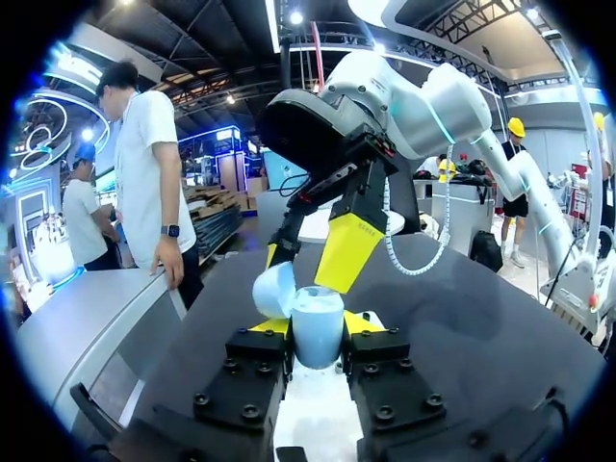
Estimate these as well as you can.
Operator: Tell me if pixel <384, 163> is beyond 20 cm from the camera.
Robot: nope
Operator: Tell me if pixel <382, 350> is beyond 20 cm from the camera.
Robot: nope
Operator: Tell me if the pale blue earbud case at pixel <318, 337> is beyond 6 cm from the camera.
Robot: yep
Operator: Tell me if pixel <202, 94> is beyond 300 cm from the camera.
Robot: yep
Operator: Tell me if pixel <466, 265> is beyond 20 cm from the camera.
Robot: yep
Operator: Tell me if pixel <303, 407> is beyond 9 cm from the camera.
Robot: yep
